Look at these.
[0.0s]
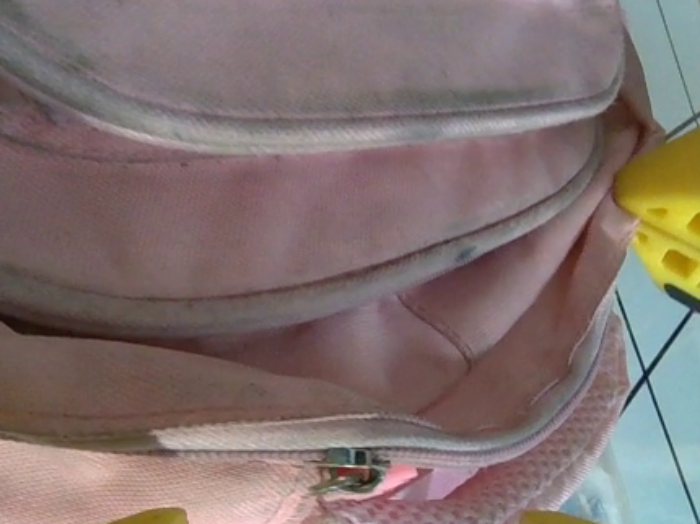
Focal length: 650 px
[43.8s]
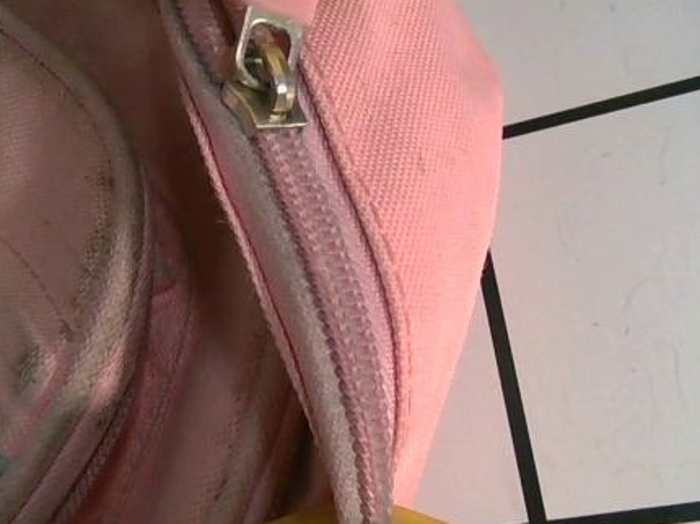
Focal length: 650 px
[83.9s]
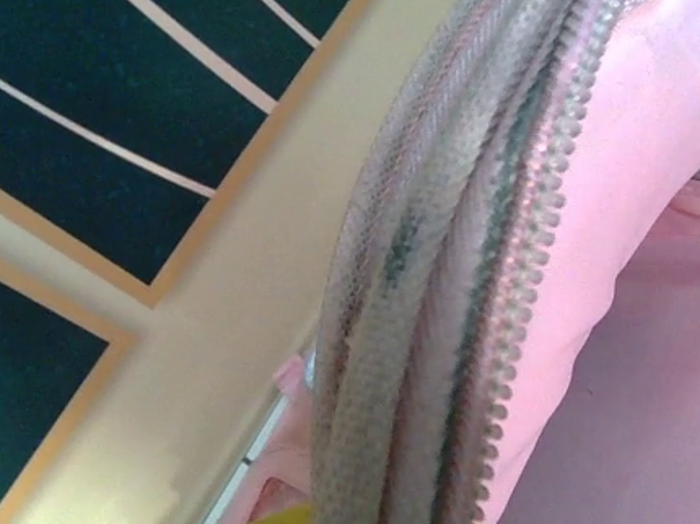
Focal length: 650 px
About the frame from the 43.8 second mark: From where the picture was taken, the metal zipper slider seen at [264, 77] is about 8.2 cm away.
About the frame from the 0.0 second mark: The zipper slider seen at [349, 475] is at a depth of 11.0 cm.
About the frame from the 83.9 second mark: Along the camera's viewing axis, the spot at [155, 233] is 40.6 cm out.
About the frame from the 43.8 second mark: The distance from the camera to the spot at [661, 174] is 16.0 cm.
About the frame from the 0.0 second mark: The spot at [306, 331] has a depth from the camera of 13.6 cm.
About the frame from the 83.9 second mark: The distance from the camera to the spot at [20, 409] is 37.4 cm.
